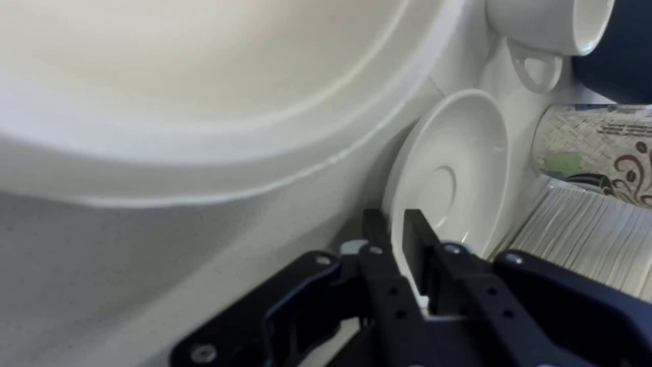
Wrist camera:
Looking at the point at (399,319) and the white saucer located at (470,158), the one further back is the white saucer located at (470,158).
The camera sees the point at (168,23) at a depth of 95 mm.
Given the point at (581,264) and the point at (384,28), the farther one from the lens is the point at (581,264).
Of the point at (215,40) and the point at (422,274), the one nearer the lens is the point at (215,40).
